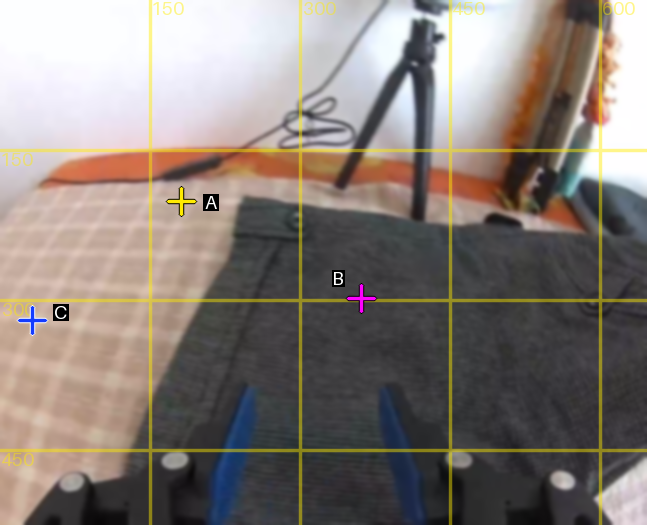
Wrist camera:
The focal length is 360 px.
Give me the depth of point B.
Its depth is about 9.0in.
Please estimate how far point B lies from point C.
approx 10.4in
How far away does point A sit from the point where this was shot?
Estimated at 13.5in.
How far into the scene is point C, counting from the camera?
I'd say 8.6in.
